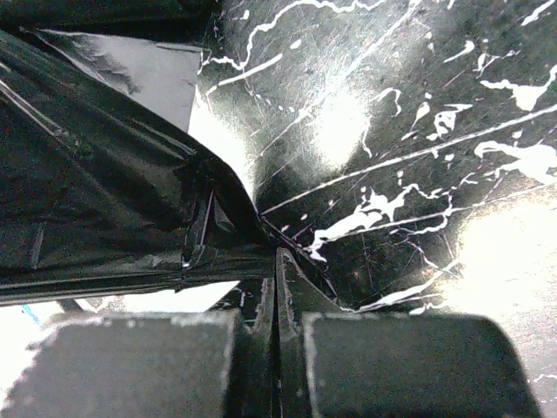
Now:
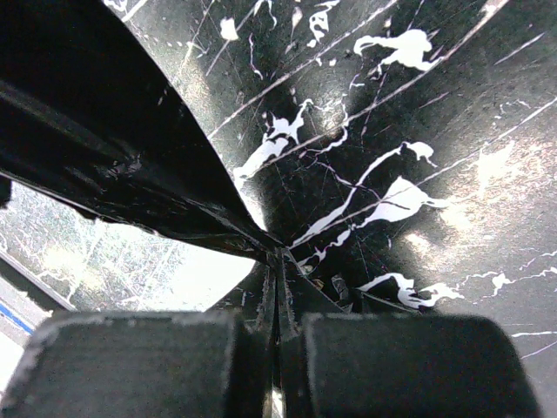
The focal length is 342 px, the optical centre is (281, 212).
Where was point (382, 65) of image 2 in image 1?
[501, 170]
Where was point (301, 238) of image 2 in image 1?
[370, 305]
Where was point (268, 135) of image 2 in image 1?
[362, 207]
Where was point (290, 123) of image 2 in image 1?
[388, 201]
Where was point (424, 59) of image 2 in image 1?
[547, 173]
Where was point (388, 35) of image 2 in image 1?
[515, 145]
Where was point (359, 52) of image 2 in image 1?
[480, 154]
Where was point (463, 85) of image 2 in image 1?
out of view
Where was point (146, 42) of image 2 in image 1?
[256, 101]
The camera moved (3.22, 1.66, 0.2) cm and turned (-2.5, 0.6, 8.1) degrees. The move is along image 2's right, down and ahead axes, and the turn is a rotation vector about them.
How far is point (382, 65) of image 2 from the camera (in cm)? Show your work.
Match in image 1: (501, 170)
Lens distortion: small
Without the rotation = (501, 170) rotated by (2.5, -0.6, -8.1) degrees = (489, 125)
Parallax in x = 489 - 382 = 107 px
Pixels from centre = 489 - 281 = 208 px
Depth = (focal length * move right - pixels from centre * move ahead) / parallax = (342 * 3.22 - 208 * 0.2) / 107 = (1101.24 - 41.6) / 107 = 1059.64 / 107 = 9.9 cm
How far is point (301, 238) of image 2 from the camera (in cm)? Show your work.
Match in image 1: (370, 305)
Lens distortion: small
Without the rotation = (370, 305) rotated by (2.5, -0.6, -8.1) degrees = (376, 276)
Parallax in x = 376 - 301 = 75 px
Pixels from centre = 376 - 281 = 95 px
Depth = (focal length * move right - pixels from centre * move ahead) / parallax = (342 * 3.22 - 95 * 0.2) / 75 = (1101.24 - 19) / 75 = 1082.24 / 75 = 14.4 cm
